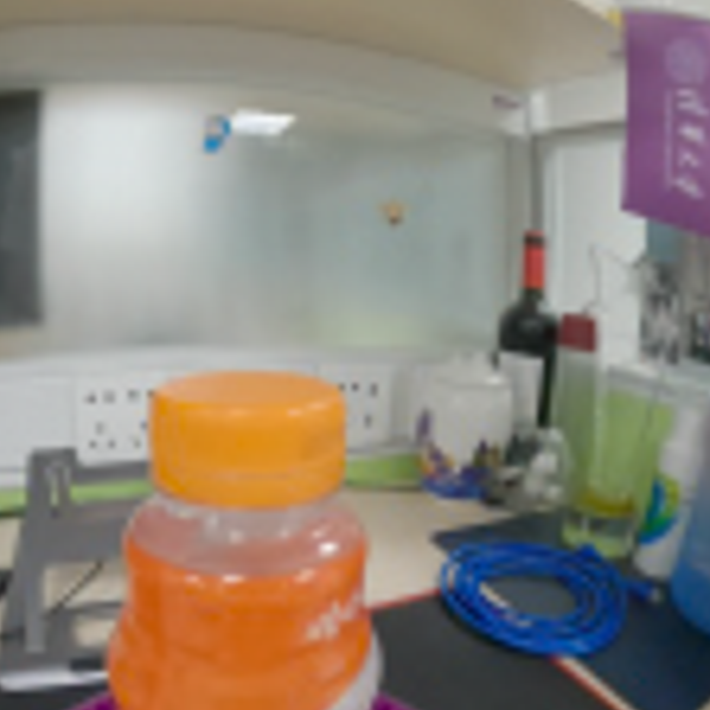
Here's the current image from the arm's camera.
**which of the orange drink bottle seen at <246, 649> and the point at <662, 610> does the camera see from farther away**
the point at <662, 610>

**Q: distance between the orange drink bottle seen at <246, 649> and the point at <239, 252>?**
486 mm

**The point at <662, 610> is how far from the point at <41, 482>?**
493 mm

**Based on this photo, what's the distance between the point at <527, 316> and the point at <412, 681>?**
441 mm

